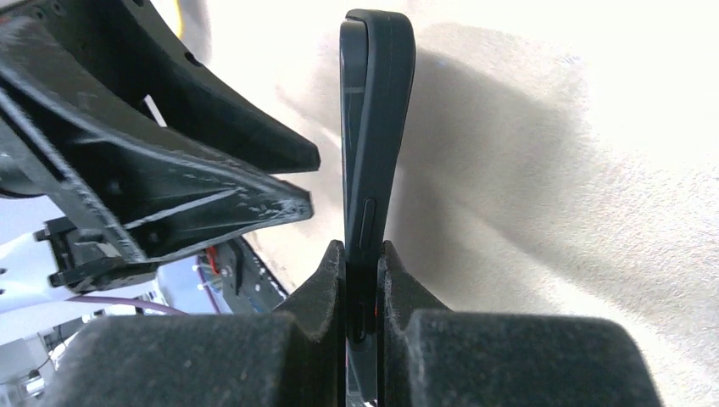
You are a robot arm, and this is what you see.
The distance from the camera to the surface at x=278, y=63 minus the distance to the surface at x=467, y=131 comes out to 0.096 m.
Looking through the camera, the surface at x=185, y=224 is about 0.172 m away.
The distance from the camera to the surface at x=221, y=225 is 0.174 m.
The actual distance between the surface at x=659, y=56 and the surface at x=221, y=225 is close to 0.175 m.
